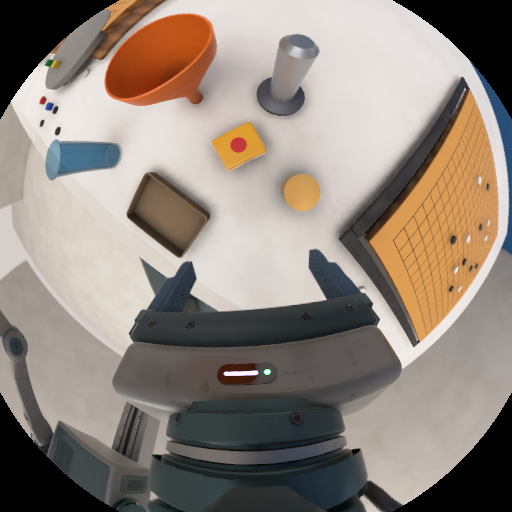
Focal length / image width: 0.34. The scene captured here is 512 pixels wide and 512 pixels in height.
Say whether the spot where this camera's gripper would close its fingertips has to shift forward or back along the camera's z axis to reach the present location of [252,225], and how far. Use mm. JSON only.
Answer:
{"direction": "forward", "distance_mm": 113}

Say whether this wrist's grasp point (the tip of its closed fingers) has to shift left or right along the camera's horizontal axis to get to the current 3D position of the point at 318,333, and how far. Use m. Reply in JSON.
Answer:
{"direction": "right", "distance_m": 0.028}

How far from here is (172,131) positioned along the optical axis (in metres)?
0.20

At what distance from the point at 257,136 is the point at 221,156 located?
0.178 feet

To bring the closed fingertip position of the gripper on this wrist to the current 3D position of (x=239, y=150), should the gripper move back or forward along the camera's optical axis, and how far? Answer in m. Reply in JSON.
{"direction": "forward", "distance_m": 0.035}

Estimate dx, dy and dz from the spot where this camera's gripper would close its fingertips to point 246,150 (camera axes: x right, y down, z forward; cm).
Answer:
(-0.8, -14.6, 3.5)

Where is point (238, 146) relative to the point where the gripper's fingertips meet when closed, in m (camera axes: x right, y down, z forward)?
(-0.018, -0.151, 0.033)

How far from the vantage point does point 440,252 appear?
25.9 cm

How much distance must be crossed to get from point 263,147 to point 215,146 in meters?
0.06

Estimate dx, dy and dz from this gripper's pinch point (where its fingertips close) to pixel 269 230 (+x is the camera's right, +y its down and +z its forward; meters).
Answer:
(0.027, -0.049, 0.117)

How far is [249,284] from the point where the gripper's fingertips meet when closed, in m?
0.17

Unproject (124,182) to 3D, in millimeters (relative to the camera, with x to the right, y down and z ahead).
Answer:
(-237, -133, 233)

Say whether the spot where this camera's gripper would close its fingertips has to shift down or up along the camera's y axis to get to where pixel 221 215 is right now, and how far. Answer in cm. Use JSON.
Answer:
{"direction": "up", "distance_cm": 7.2}

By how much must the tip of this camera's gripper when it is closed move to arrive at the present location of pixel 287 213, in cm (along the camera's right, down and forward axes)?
(5.5, -7.5, 10.4)

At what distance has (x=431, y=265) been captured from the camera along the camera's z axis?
0.28m

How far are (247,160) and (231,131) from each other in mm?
47

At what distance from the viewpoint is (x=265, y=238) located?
0.29 meters

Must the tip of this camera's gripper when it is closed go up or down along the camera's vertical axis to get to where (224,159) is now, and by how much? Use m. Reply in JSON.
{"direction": "up", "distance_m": 0.135}

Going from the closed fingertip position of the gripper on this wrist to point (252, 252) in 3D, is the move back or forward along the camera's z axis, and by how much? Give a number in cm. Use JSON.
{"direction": "forward", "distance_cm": 13.4}

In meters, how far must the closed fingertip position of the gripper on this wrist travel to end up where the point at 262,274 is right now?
0.16
